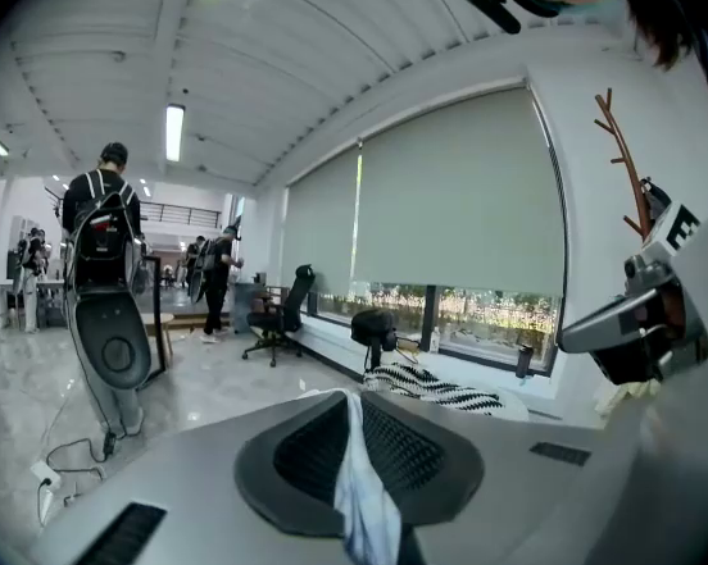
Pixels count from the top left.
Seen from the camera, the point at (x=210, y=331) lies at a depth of two hundred thirty-nine centimetres.
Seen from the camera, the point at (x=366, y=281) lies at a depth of one hundred eighty-seven centimetres.
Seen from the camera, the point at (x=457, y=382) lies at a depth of eighty-eight centimetres.
